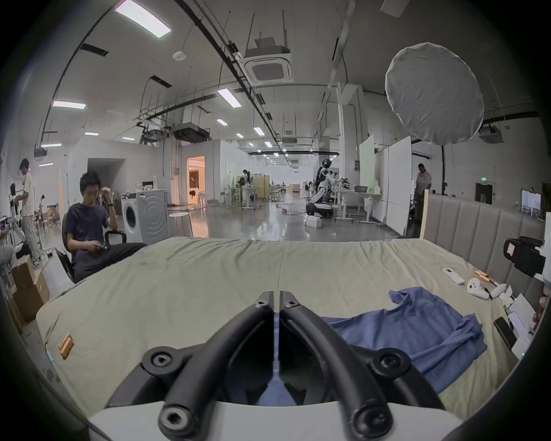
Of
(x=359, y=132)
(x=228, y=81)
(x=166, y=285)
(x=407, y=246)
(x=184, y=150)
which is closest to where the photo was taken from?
(x=166, y=285)

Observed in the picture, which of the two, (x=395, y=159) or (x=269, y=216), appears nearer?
(x=395, y=159)

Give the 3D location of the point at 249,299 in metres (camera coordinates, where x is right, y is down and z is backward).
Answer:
(-0.081, 0.251, -0.480)

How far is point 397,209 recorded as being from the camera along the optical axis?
8.411 ft

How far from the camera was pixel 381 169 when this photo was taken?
3.262 m

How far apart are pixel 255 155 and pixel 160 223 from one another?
5872mm

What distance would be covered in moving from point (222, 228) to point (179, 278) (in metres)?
2.923

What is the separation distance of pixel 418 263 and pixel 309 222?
2.714 m

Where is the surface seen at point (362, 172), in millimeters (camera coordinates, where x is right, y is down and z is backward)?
(2379, -1323, -3998)

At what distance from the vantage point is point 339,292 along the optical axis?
50.2 centimetres

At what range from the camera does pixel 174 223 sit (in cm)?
212.8

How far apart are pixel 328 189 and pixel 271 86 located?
15.912 feet

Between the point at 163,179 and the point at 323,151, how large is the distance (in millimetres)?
7291

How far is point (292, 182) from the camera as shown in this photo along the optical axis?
6956 mm

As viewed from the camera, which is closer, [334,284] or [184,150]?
[334,284]

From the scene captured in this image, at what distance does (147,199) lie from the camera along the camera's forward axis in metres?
1.930

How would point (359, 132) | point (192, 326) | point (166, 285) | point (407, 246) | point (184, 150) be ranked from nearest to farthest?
point (192, 326)
point (166, 285)
point (407, 246)
point (359, 132)
point (184, 150)

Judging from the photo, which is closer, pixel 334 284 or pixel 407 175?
pixel 334 284

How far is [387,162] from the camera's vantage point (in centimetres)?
291.4

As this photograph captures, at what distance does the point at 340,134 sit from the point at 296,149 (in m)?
2.274

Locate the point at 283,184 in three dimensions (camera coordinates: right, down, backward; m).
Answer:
(0.335, -1.508, -6.844)

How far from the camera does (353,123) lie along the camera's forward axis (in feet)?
16.255

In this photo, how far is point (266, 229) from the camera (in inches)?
129.10
